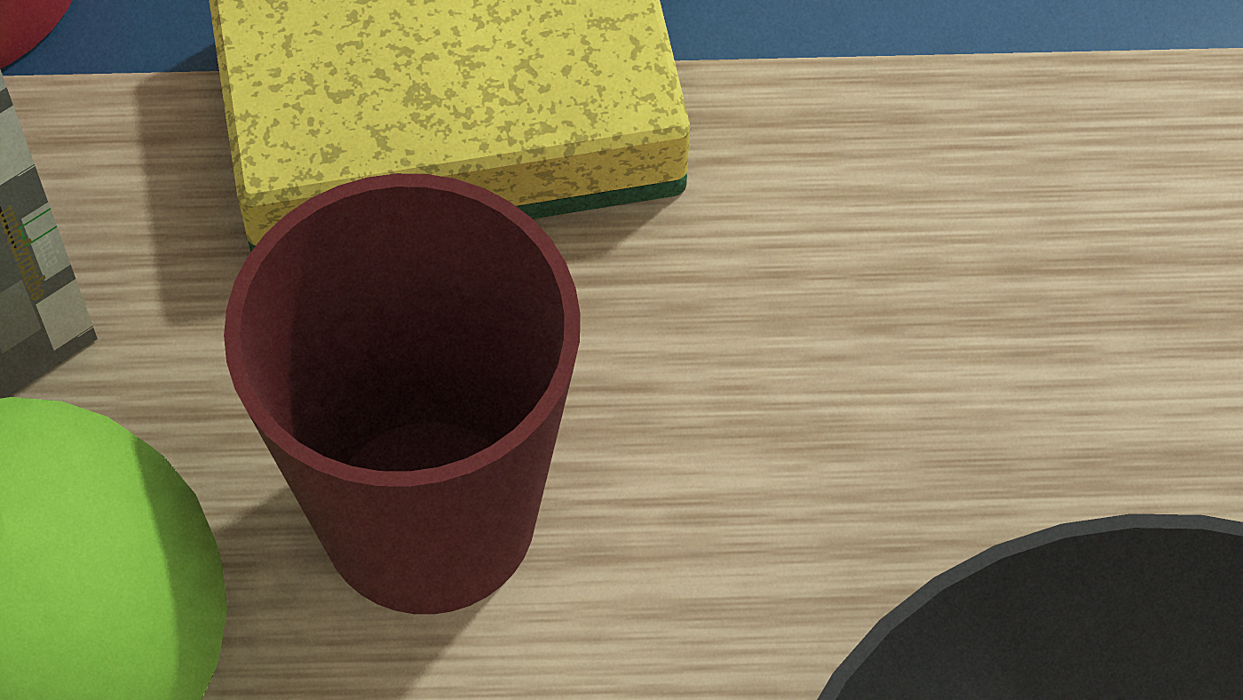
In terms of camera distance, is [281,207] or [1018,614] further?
[281,207]

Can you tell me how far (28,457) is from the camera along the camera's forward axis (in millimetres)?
477

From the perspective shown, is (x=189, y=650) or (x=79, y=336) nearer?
(x=189, y=650)

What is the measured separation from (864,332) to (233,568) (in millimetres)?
149

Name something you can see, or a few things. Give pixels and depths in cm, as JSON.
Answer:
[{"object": "cup", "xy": [408, 379], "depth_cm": 54.5}]

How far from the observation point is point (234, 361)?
0.47m

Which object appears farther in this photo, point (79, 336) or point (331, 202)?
point (79, 336)

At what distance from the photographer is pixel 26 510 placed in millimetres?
471

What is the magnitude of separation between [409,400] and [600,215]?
70 mm

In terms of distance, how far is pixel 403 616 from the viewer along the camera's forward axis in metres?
0.54

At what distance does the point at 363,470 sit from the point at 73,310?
12.2 cm

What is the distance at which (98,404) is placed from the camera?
565mm

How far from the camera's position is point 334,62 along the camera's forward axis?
1.886ft

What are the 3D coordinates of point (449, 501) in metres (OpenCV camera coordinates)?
(-0.032, 0.028, 0.474)

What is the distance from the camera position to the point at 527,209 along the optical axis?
22.97 inches

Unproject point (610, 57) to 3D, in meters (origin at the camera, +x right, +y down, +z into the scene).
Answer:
(-0.002, -0.066, 0.576)

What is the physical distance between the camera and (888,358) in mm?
572

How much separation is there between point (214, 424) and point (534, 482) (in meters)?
0.10
